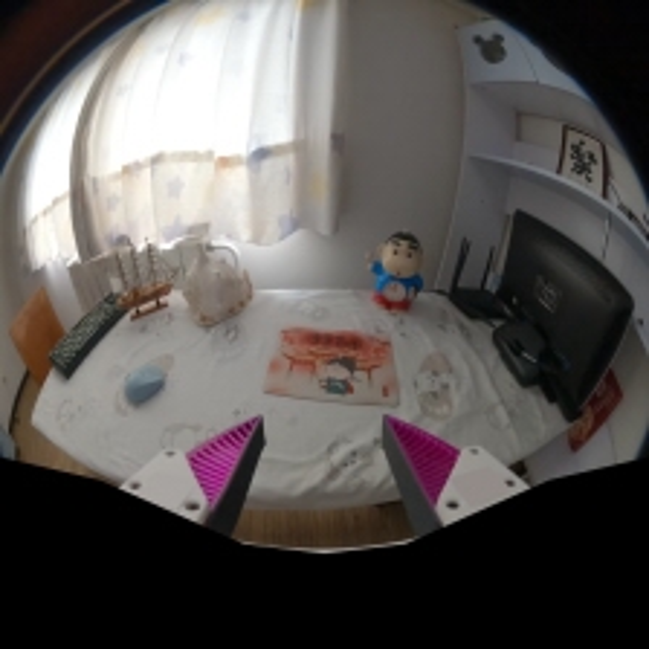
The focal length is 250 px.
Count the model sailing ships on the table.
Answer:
There is one model sailing ship on the table.
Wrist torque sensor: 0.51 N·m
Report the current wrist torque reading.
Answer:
0.51 N·m
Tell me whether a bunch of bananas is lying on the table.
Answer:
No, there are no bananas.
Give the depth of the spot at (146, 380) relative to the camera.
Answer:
Roughly 38.7 centimeters.
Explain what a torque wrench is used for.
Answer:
A torque wrench is used to tighten bolts or nuts to a specific torque.
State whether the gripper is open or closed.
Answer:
The gripper is open.
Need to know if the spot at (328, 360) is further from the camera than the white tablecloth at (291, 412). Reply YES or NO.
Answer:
YES.
